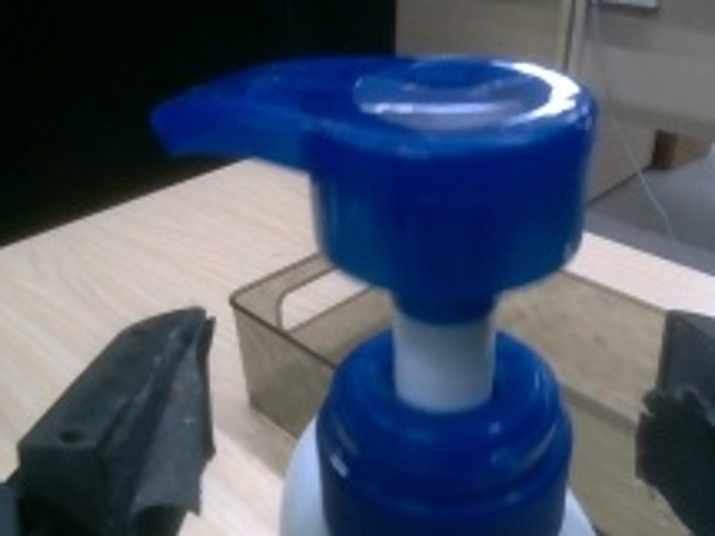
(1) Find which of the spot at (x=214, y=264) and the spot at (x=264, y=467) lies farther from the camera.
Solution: the spot at (x=214, y=264)
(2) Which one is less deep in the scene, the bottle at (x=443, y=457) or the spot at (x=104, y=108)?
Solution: the bottle at (x=443, y=457)
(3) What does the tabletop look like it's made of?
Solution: It looks like light-coloured wood or a wood-effect laminate.
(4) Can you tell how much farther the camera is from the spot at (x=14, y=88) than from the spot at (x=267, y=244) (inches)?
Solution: 28.4 inches
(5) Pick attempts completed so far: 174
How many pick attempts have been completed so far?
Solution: 174 pick attempts
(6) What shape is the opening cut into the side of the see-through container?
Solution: A rounded, elongated slot.
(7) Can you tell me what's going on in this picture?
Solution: A bottle with a blue pump top stands between two dark gripper fingers, with a translucent brownish bin behind it on a pale wooden table.
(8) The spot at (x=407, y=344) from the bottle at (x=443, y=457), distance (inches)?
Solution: 0.6 inches
